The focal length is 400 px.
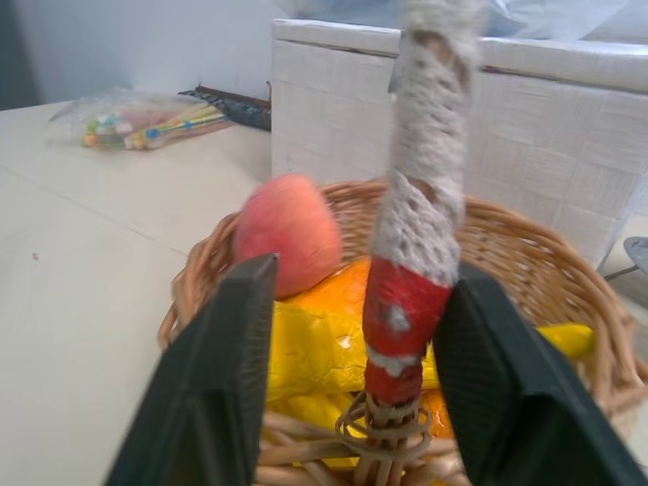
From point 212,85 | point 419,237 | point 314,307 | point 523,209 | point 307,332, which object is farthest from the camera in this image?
point 212,85

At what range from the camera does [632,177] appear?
24.1cm

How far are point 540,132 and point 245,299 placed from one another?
0.264m

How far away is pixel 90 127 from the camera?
1.991ft

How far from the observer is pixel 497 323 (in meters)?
0.067

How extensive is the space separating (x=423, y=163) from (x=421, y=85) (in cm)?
1.4

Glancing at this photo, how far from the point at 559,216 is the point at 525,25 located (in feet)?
0.442

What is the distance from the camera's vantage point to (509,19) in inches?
11.03

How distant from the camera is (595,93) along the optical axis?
0.240 metres

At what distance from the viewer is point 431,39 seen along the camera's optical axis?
0.229 feet

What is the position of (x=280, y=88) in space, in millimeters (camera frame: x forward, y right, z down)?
(427, -40, -164)

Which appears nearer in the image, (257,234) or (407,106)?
(407,106)

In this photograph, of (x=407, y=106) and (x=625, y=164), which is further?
(x=625, y=164)

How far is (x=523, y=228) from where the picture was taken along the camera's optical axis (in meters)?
0.252

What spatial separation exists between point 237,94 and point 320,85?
401 millimetres

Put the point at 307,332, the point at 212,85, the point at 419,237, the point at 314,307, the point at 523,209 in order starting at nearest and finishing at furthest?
the point at 419,237, the point at 307,332, the point at 314,307, the point at 523,209, the point at 212,85

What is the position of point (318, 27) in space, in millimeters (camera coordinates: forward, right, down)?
(365, 0, -196)

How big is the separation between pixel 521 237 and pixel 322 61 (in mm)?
243

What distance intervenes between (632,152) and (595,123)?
2.7 centimetres

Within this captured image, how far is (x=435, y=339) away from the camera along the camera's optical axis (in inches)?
3.40

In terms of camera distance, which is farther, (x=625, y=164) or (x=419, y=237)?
(x=625, y=164)

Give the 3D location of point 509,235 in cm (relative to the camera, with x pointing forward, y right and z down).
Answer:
(26.0, 12.5, -0.4)

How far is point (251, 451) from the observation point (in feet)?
0.232
